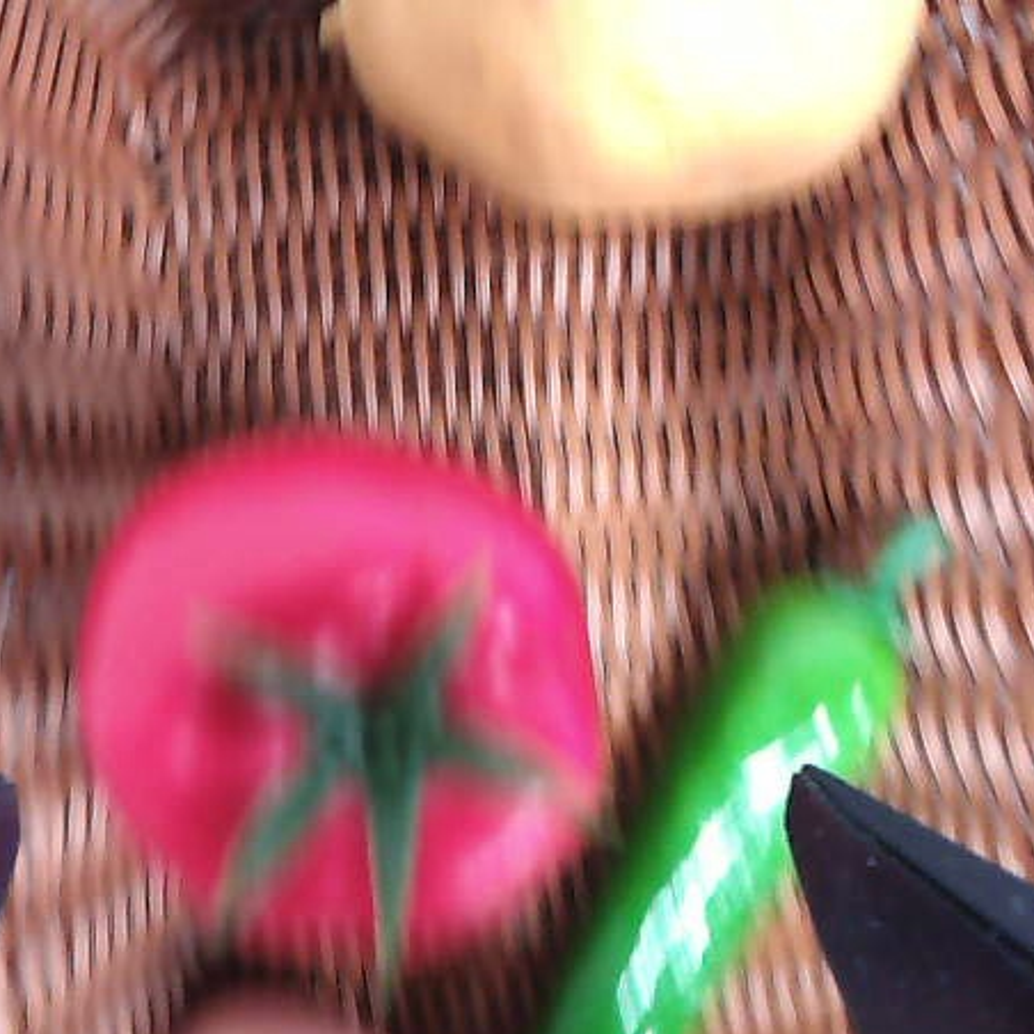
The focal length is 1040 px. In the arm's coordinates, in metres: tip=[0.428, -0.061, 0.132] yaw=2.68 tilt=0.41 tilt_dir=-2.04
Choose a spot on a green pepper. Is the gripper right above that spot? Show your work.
Green pepper: pixel (735, 836)
Spot straight below the gripper: (415, 771)
Offset right in the image ≈ 0.057 m
Offset up in the image ≈ -0.018 m
Image right, in the arm's axes = (cos(yaw), sin(yaw)) = (cos(2.68), sin(2.68)) = (-0.895, 0.445)
Image up, in the arm's axes = (-sin(yaw), cos(yaw)) = (-0.445, -0.895)
Move = offset right · image right + offset up · image up = 0.057 · (-0.895, 0.445) + (-0.018) · (-0.445, -0.895) = (-0.043, 0.041) m
Goal = tip + move = (0.428, -0.061) + (-0.043, 0.041) = (0.385, -0.020) m
Length of the move = √((-0.043)² + 0.041²) = 0.059 m
Lined up (within 0.02 m)? 0.059 ≥ 0.02, so no
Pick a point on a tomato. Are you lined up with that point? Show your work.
Tomato: pixel (346, 698)
Spot straight below the gripper: (415, 771)
Offset right in the image ≈ -0.009 m
Offset up in the image ≈ 0.010 m
Image right, in the arm's axes = (cos(yaw), sin(yaw)) = (cos(2.68), sin(2.68)) = (-0.895, 0.445)
Image up, in the arm's axes = (-sin(yaw), cos(yaw)) = (-0.445, -0.895)
Move = offset right · image right + offset up · image up = -0.009 · (-0.895, 0.445) + 0.010 · (-0.445, -0.895) = (0.004, -0.013) m
Goal = tip + move = (0.428, -0.061) + (0.004, -0.013) = (0.432, -0.074) m
Length of the move = √(0.004² + (-0.013)²) = 0.014 m
Lined up (within 0.02 m)? 0.014 < 0.02, so yes
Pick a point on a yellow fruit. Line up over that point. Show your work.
Yellow fruit: pixel (632, 92)
Spot straight below the gripper: (415, 771)
Offset right in the image ≈ 0.034 m
Offset up in the image ≈ 0.100 m
Image right, in the arm's axes = (cos(yaw), sin(yaw)) = (cos(2.68), sin(2.68)) = (-0.895, 0.445)
Image up, in the arm's axes = (-sin(yaw), cos(yaw)) = (-0.445, -0.895)
Move = offset right · image right + offset up · image up = 0.034 · (-0.895, 0.445) + 0.100 · (-0.445, -0.895) = (-0.075, -0.074) m
Goal = tip + move = (0.428, -0.061) + (-0.075, -0.074) = (0.353, -0.135) m
Length of the move = √((-0.075)² + (-0.074)²) = 0.105 m
Lined up already (within 0.02 m)? 0.105 ≥ 0.02, so no
